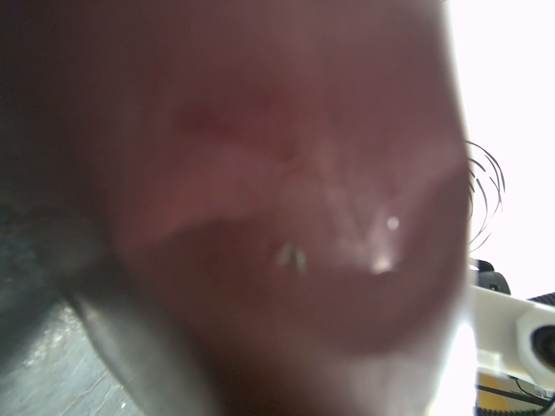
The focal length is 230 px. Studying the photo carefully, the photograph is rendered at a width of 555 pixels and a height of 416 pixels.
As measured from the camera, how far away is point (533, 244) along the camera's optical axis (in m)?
0.590

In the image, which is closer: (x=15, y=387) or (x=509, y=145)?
(x=15, y=387)

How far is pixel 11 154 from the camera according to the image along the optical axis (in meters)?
0.069

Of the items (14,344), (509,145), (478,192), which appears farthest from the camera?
(478,192)

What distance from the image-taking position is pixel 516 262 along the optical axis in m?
0.614

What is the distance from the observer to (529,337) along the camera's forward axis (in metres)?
0.120

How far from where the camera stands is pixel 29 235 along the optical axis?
0.237ft

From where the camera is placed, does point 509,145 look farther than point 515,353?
Yes

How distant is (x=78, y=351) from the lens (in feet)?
0.285

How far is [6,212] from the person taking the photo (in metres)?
0.068

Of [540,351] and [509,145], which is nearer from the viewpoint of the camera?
[540,351]

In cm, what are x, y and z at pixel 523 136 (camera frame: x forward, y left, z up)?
(50.7, -53.7, 14.7)

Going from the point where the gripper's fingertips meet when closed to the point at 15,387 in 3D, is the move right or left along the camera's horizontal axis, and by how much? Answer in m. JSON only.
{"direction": "left", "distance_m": 0.081}

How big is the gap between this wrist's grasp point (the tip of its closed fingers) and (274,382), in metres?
0.023

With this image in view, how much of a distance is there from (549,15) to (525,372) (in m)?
0.656

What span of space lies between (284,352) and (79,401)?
0.271ft

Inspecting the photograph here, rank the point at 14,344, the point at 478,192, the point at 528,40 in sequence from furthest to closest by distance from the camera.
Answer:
1. the point at 478,192
2. the point at 528,40
3. the point at 14,344

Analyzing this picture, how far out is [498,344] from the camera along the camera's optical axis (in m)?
0.126

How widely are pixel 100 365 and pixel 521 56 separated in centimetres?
75.6

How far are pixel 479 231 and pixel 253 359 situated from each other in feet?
2.360

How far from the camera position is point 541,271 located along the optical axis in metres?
0.617

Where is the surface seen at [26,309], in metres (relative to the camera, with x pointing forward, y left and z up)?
(0.072, 0.078, -0.030)

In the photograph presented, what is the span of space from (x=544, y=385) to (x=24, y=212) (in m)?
0.229

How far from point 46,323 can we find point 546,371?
0.218 m

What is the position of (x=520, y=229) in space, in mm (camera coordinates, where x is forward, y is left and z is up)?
(579, -610, -50)

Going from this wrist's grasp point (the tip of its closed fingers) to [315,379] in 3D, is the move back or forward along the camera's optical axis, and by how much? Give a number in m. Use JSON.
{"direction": "forward", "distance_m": 0.024}

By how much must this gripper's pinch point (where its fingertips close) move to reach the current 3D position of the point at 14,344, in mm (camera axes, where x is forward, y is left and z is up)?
(-25, 80, 13)
